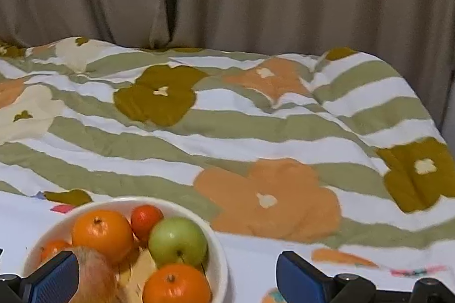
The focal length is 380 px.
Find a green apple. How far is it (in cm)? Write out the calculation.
Location: (175, 239)
Edges: (148, 242), (206, 241)
Size in the image = √((206 − 148)² + (242 − 241)²) = 58 px
Real size ≈ 5.4 cm
Depth = focal length × real size / size in the image = 380 × 5.4 / 58 = 35.4 cm
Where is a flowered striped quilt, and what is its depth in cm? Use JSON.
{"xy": [324, 155], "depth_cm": 73.7}
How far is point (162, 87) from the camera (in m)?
1.02
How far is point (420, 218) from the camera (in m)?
0.59
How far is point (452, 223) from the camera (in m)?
0.53
